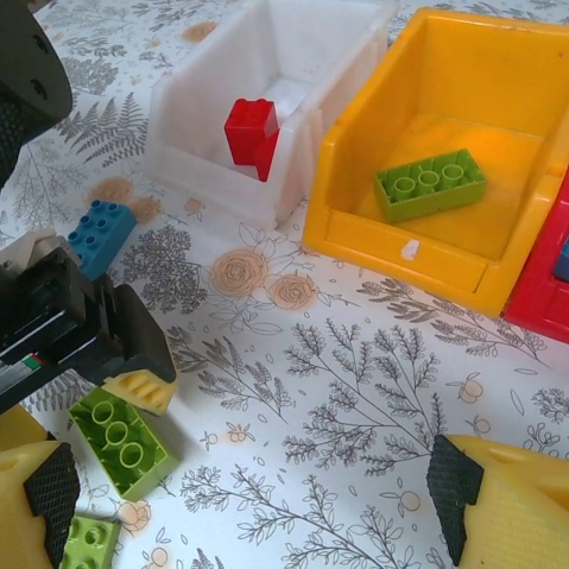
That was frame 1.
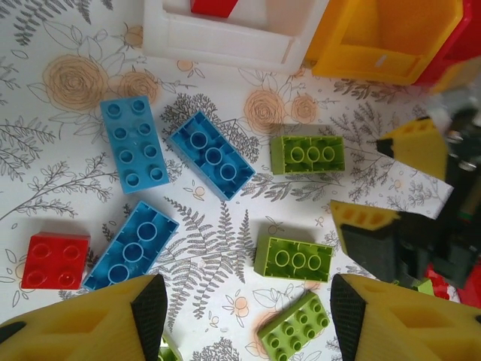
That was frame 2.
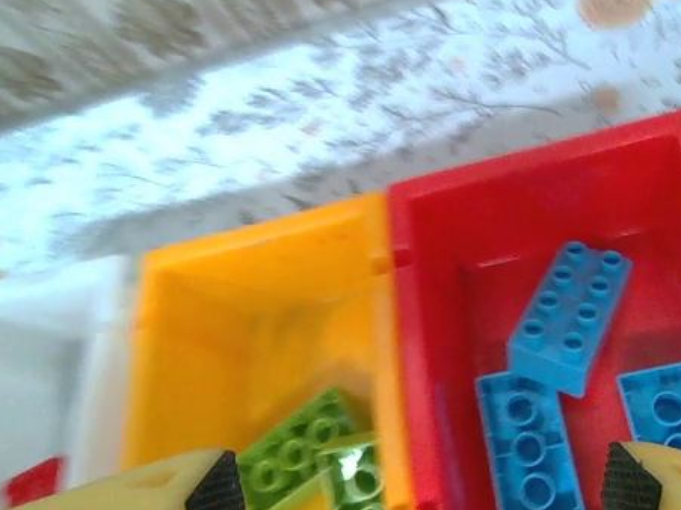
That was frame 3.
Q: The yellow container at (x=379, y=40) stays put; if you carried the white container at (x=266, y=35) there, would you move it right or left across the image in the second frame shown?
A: right
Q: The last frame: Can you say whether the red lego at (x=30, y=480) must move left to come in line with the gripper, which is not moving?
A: No.
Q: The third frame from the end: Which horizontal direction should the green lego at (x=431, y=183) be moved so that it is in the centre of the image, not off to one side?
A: left
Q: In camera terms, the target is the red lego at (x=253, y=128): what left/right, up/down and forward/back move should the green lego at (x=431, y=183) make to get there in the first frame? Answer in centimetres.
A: 12.1 to the left, 4.5 up, 2.6 forward
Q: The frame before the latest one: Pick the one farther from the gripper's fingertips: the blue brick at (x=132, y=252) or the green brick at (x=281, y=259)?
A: green brick
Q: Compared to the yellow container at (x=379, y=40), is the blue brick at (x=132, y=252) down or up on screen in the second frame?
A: down
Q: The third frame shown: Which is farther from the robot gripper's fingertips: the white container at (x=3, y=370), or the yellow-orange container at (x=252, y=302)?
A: white container
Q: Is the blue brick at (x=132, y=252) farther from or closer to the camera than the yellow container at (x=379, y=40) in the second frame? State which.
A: closer
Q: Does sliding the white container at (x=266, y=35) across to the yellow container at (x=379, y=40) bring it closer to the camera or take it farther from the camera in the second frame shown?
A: farther
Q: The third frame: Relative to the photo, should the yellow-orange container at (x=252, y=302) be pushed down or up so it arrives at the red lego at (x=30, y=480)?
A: down
